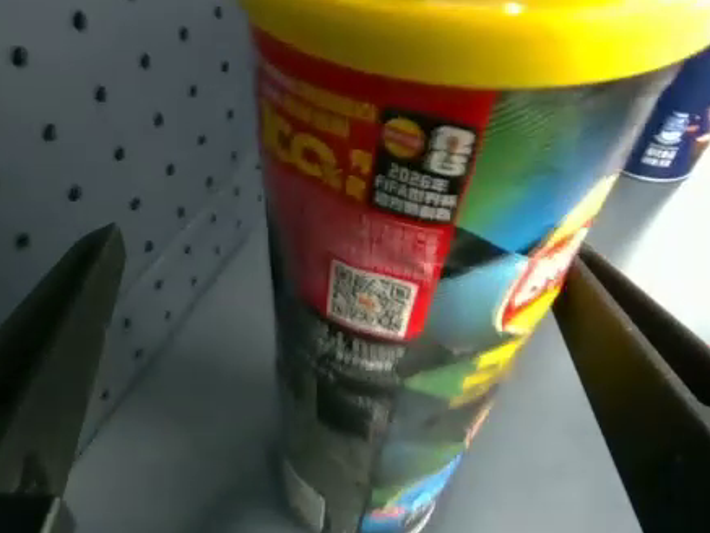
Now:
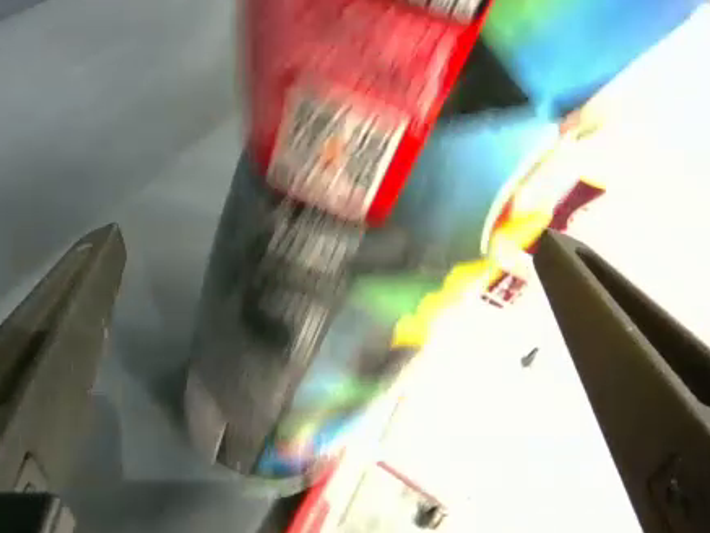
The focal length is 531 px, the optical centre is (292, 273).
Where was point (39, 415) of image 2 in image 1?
on the gripper
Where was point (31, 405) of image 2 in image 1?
on the gripper
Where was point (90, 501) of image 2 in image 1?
out of view
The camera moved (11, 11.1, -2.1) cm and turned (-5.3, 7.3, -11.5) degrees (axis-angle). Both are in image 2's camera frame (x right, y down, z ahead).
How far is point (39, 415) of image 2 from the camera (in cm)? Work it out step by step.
Same point in image 1: it moves with the camera, so can't triangulate
Depth ≈ 8.2 cm
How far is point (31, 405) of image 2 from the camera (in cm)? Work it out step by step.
Same point in image 1: it moves with the camera, so can't triangulate
Depth ≈ 7.9 cm
